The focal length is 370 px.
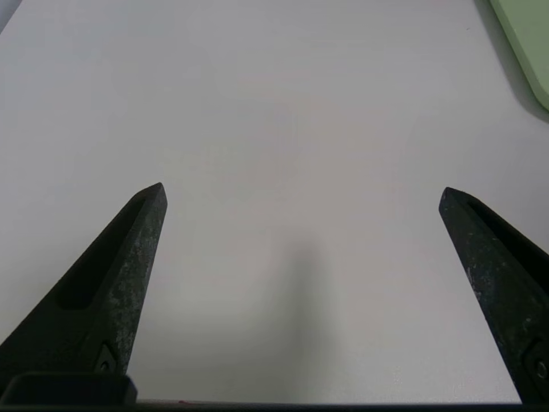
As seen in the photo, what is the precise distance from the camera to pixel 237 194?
0.737 ft

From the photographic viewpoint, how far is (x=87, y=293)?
78 millimetres

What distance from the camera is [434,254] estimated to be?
203mm

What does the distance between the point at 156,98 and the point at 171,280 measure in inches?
5.57

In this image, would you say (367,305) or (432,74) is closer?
(367,305)

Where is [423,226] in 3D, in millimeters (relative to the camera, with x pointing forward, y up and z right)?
(212, -12, 86)

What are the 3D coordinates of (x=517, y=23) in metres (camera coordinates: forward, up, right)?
(0.307, 0.152, 0.203)

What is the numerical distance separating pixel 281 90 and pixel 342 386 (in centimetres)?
19.8

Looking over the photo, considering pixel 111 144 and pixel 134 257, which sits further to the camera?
pixel 111 144

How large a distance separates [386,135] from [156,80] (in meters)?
0.173

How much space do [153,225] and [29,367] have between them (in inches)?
2.07

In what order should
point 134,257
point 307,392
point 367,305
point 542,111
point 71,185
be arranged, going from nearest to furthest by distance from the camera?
point 134,257 < point 307,392 < point 367,305 < point 71,185 < point 542,111

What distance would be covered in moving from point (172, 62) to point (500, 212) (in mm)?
253

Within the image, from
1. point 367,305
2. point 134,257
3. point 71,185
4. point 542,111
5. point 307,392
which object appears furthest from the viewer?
point 542,111

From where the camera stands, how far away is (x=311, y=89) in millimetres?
271

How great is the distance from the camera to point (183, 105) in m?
0.265

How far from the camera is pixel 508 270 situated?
0.086 metres

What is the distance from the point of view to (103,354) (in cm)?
7.3

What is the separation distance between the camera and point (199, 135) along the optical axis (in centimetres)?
24.9

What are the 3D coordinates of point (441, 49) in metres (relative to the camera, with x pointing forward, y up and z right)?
(0.293, 0.125, 0.133)

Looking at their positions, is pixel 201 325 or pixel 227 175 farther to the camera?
pixel 227 175

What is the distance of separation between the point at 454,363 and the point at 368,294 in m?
0.050

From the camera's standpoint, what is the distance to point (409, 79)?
0.275 meters
